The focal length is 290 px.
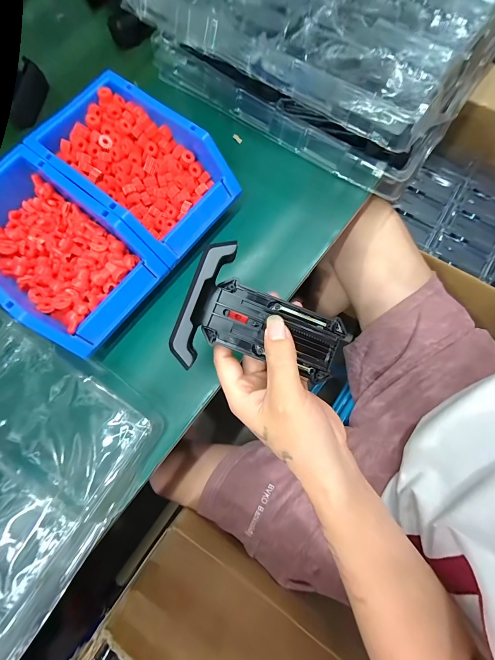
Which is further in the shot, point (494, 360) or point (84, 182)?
point (494, 360)

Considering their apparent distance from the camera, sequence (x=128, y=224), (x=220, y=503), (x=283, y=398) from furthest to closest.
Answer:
(x=220, y=503) > (x=128, y=224) > (x=283, y=398)

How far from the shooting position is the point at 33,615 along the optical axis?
0.241 meters

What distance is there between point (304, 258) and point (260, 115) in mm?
192

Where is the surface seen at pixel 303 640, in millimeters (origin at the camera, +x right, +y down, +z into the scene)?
(69, 387, 362)

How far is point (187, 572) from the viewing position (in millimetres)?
352

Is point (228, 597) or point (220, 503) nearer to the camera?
point (228, 597)

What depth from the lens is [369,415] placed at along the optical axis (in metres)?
0.465

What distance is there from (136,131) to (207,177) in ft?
0.280

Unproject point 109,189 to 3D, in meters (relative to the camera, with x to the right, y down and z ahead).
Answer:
(-0.149, -0.151, 0.313)

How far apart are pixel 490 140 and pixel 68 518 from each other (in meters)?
0.992

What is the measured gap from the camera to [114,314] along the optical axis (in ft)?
0.952

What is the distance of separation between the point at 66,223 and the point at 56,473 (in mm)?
252

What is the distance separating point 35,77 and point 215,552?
0.713 meters

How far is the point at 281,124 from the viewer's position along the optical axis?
35.4 cm

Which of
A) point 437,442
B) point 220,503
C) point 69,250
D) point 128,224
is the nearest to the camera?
point 128,224

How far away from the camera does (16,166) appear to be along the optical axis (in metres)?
0.289

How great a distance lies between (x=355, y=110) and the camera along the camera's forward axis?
0.290 m

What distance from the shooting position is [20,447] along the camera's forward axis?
282 mm

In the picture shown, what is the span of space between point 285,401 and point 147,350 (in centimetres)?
18.9

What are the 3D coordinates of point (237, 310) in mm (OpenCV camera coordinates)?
(-8, -15, 225)

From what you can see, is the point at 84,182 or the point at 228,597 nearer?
the point at 84,182

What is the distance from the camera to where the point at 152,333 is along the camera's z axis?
12.90 inches
